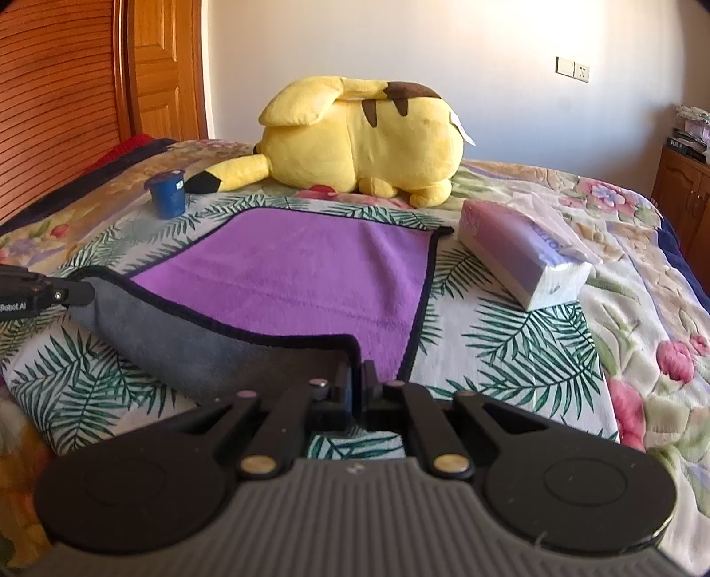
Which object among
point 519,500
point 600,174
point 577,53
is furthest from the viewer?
point 600,174

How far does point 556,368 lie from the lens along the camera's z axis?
9.24 inches

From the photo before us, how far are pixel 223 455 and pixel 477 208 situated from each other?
1.191 ft

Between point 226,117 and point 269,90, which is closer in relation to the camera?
point 269,90

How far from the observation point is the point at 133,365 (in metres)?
0.219

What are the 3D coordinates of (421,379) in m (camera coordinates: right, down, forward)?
(0.046, 0.063, 0.228)

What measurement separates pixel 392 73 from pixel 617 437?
5.141 ft

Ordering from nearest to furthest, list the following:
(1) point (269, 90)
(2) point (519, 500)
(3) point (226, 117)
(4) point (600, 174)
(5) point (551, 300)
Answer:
(2) point (519, 500) < (5) point (551, 300) < (4) point (600, 174) < (1) point (269, 90) < (3) point (226, 117)

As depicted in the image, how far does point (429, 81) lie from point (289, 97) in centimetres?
106.8

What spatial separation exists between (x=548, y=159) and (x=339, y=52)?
111.1 centimetres

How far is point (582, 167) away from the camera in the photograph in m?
1.216

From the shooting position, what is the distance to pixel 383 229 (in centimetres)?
40.7

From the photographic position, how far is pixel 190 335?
0.177 m

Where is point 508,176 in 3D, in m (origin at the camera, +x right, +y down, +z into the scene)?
(0.357, -0.272, 0.687)

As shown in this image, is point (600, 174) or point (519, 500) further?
point (600, 174)

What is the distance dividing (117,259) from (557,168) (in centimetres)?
165.8

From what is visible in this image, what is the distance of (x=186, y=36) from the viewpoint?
46.40 inches

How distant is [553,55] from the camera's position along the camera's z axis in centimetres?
96.9

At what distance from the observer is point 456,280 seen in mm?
331

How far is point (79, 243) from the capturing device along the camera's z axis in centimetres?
41.2

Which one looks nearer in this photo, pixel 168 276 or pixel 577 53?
pixel 168 276

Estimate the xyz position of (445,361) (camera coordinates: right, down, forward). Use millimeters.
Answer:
(67, 54, 242)

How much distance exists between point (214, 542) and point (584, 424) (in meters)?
0.254
